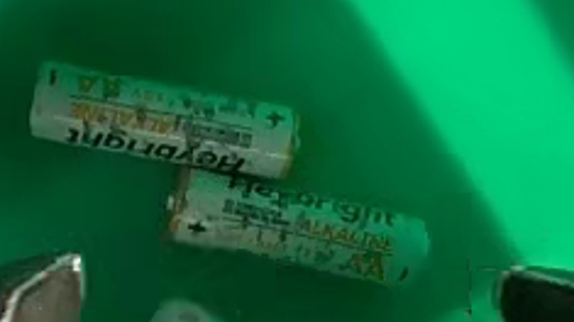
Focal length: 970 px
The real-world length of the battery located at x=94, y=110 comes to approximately 0.046 metres.
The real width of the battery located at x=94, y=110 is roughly 0.012 metres.
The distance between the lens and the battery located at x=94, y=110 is 0.167 metres.
